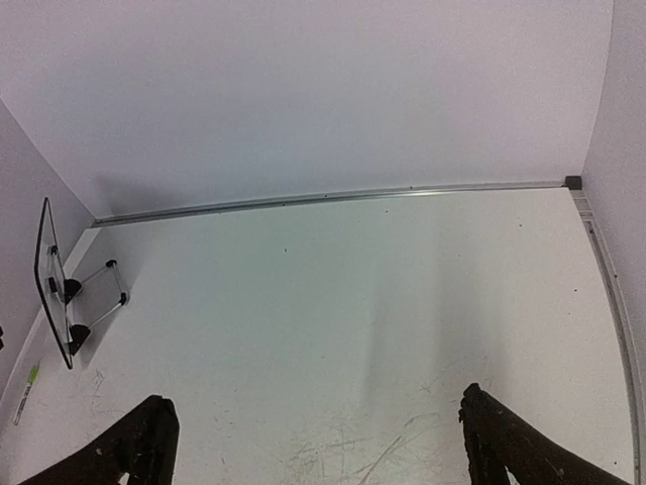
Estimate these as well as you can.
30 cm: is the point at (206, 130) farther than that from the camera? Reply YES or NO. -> YES
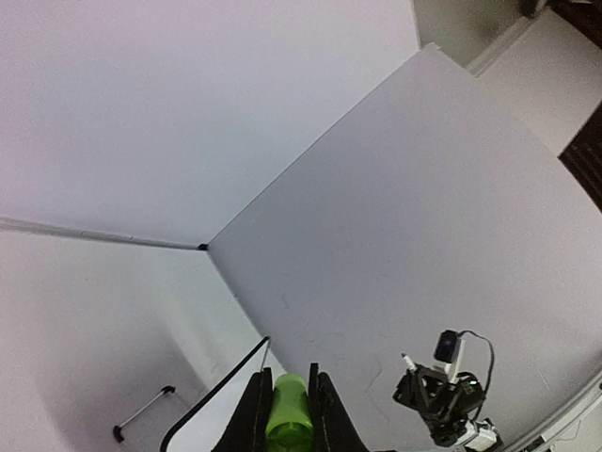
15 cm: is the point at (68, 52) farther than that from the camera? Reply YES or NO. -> YES
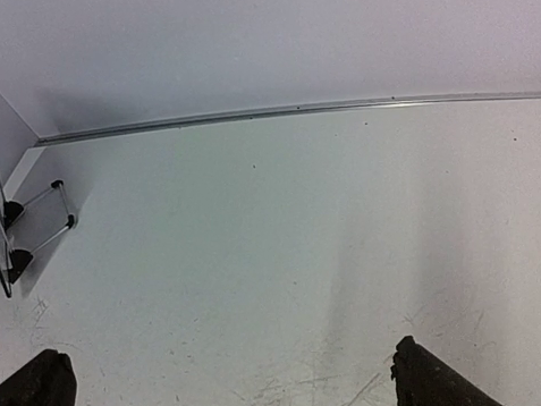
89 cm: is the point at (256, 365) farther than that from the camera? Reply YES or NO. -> NO
